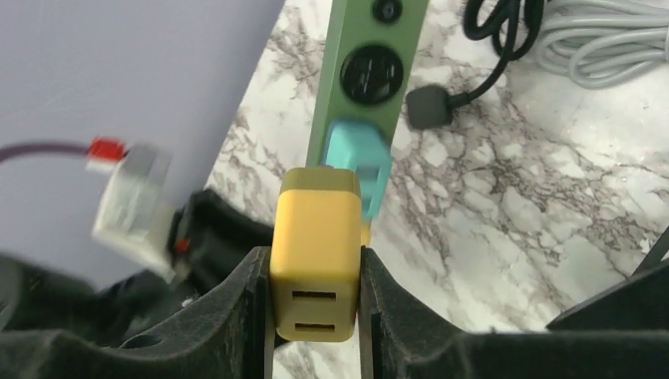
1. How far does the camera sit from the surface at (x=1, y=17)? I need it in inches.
17 inches.
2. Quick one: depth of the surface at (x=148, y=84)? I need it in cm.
55 centimeters.
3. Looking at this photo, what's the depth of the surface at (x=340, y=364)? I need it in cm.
46 centimeters.
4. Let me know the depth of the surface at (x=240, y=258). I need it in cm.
28 centimeters.
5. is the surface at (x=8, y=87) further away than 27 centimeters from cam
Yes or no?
Yes.
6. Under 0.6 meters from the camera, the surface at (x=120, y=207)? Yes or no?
Yes.
